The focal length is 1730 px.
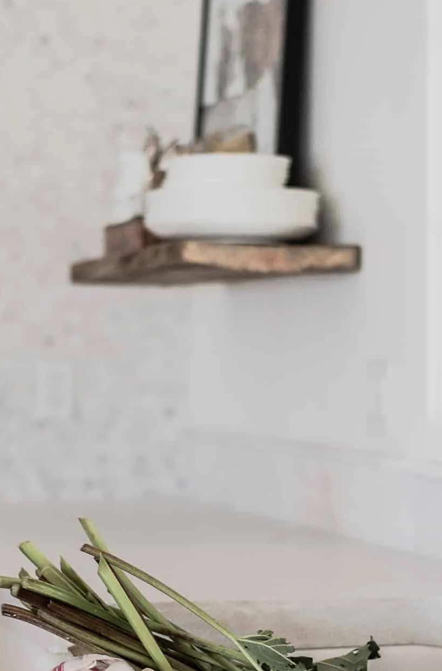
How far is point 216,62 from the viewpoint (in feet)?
11.5

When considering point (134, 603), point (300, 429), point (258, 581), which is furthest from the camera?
point (300, 429)

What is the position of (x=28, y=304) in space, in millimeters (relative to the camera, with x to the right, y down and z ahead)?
(-415, -66, 3769)

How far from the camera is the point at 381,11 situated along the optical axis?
9.37 feet

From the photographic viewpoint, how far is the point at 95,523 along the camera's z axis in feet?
10.7

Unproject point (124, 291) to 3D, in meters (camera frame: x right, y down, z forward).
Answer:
(-0.21, -0.10, 3.84)

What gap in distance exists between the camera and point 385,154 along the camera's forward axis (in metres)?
2.82

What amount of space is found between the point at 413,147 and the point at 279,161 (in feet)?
1.25

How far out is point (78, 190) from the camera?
12.5ft

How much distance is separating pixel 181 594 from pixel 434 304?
79 centimetres

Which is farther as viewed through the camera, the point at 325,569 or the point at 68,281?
the point at 68,281

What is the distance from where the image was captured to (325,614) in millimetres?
2086

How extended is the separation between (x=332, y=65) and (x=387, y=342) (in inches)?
21.3

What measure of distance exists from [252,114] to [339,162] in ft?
1.16

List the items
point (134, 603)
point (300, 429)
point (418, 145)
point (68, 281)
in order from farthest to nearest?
point (68, 281), point (300, 429), point (418, 145), point (134, 603)

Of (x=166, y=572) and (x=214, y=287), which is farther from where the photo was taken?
(x=214, y=287)

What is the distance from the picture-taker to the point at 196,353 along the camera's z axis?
387cm

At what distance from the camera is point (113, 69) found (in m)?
3.82

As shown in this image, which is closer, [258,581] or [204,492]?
[258,581]

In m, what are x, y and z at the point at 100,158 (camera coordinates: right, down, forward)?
(-0.26, -0.38, 3.81)

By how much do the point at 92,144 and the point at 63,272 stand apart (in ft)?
0.93

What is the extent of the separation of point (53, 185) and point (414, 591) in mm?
1858

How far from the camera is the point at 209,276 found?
10.6ft
